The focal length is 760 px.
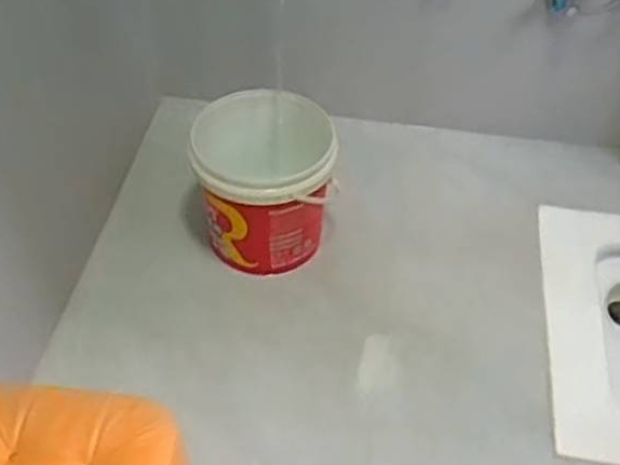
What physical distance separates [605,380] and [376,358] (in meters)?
0.510

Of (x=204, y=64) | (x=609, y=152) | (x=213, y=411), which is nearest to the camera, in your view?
(x=213, y=411)

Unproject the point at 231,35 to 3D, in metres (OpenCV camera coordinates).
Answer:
(-0.149, -0.374, 1.448)

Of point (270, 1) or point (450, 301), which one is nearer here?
point (270, 1)

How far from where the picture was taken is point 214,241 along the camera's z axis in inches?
60.29

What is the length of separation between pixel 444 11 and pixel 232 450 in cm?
99.2

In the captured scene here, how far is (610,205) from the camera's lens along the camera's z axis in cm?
173.1

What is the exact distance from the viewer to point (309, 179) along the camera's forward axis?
135.4 centimetres

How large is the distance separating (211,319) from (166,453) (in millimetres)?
559

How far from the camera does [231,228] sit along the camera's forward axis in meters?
1.419

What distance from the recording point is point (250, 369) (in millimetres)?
1441

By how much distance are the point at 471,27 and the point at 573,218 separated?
47.9cm

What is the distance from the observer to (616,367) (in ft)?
5.374

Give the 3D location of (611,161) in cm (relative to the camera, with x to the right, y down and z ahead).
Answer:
(70.8, -16.7, 179.6)

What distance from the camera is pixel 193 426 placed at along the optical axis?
4.442 ft

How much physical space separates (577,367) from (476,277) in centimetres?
28.6

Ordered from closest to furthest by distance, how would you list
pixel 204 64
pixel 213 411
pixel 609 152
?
pixel 213 411, pixel 204 64, pixel 609 152

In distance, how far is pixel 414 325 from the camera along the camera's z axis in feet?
5.137

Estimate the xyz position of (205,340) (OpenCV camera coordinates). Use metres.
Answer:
(-0.202, 0.209, 1.460)

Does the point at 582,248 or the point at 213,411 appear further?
the point at 582,248

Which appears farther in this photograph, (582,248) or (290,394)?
(582,248)

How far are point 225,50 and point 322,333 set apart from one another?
0.601m

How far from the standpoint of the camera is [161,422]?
957 millimetres
